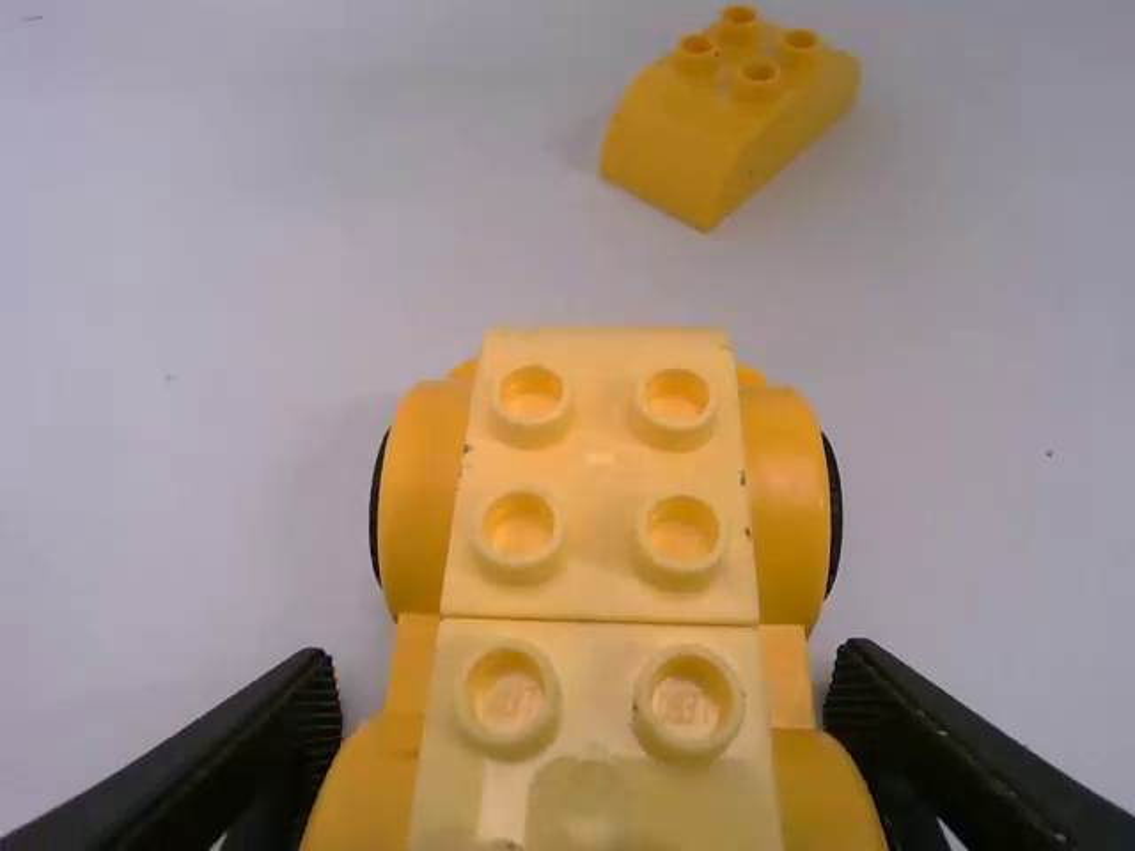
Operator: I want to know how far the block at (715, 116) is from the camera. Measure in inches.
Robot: 6 in
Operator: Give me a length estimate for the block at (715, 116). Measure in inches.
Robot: 2 in
